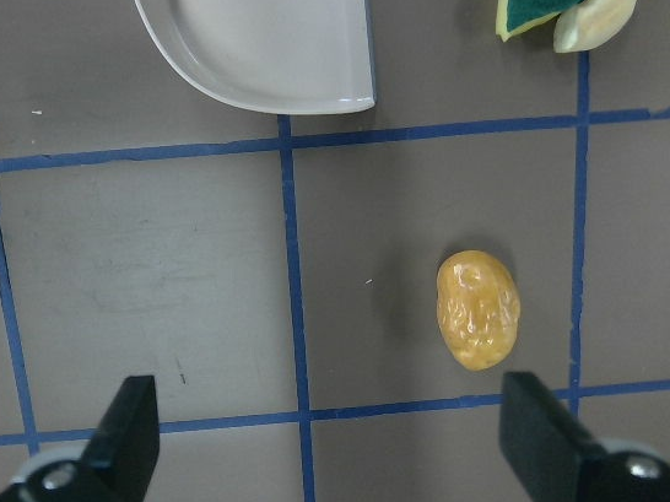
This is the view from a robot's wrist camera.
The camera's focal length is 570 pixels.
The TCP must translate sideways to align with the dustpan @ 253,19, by 44 millimetres to the left.
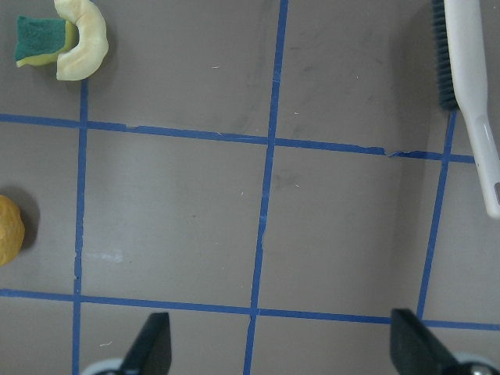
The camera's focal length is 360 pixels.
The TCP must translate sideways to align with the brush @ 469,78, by 238 millimetres to the right.
